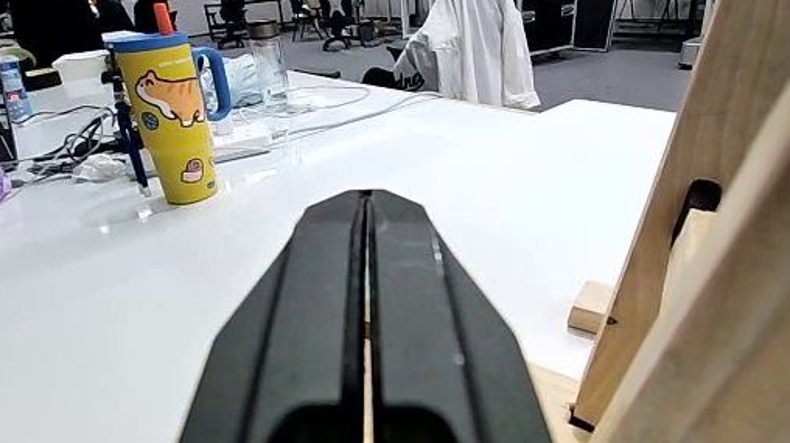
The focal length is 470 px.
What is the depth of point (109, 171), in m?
0.726
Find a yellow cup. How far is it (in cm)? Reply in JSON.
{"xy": [157, 67], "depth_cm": 54.2}
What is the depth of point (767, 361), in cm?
6.9
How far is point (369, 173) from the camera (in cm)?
63.5
